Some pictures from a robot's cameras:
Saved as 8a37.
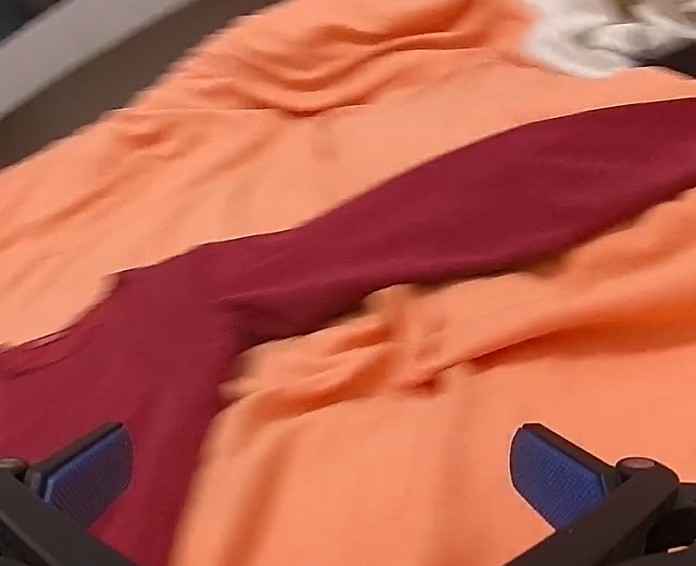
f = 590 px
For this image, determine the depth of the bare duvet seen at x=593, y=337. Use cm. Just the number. 26
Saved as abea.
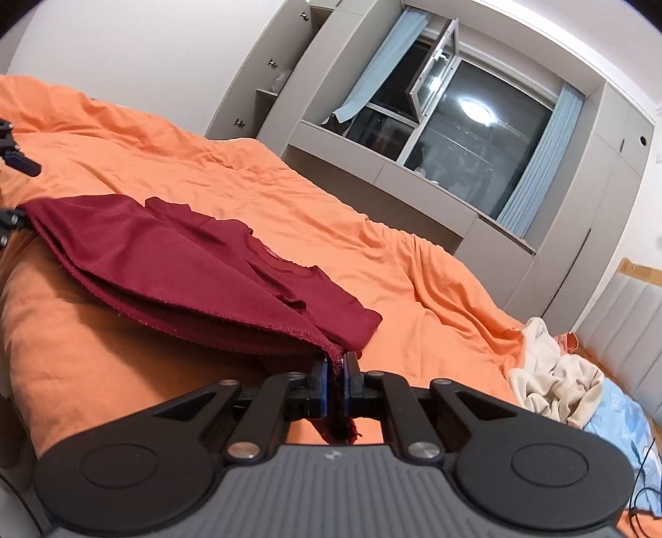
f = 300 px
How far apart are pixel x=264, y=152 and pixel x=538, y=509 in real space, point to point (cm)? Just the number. 162
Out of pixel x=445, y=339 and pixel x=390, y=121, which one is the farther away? pixel x=390, y=121
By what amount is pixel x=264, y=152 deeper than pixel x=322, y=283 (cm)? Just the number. 82
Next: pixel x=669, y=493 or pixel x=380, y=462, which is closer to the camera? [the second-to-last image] pixel x=669, y=493
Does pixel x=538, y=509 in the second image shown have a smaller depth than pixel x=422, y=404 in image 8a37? Yes
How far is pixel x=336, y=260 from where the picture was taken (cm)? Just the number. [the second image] 82
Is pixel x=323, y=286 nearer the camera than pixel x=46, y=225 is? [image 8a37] Yes
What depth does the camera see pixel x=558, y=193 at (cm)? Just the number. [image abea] 167
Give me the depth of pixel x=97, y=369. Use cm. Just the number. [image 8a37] 43
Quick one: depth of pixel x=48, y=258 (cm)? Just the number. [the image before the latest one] 79
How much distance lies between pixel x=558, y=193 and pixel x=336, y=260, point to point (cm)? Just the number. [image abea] 190
